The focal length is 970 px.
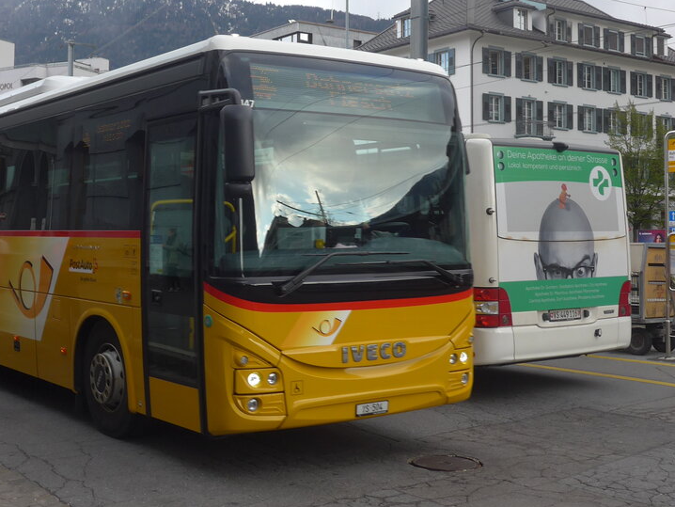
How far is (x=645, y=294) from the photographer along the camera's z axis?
13368 millimetres

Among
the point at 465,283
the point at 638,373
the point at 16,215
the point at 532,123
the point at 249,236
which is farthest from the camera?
the point at 532,123

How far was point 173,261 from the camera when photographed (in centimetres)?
686

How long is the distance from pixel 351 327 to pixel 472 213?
3.49m

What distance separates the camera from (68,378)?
27.7ft

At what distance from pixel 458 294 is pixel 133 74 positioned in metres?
3.12

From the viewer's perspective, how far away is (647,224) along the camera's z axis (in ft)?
167

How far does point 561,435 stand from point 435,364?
5.60ft

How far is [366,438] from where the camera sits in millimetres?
8175

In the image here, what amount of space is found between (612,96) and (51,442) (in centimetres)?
5727

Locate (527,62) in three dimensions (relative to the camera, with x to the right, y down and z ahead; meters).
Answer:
(10.93, -10.98, 55.82)

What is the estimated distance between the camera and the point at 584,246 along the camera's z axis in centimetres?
1058

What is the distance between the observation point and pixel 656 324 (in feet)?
44.5

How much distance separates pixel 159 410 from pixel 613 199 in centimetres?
616

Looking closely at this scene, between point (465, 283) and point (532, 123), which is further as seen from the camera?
point (532, 123)

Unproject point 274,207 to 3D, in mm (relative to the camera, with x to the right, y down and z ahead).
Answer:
(-425, -309, 6468)

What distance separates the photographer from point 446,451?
25.3 feet

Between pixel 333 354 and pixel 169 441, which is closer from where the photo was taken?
pixel 333 354

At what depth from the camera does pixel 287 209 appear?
652 cm

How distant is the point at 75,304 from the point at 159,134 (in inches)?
75.9

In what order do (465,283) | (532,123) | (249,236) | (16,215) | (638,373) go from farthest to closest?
(532,123)
(638,373)
(16,215)
(465,283)
(249,236)

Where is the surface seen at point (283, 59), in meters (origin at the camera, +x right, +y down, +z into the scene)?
(-0.39, -1.39, 6.85)

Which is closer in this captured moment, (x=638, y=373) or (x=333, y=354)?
(x=333, y=354)
